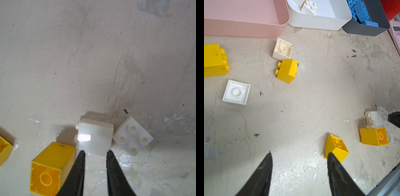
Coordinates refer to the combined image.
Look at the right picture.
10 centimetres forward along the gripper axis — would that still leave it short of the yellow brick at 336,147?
nope
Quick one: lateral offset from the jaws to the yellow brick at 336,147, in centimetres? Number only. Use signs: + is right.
6.6
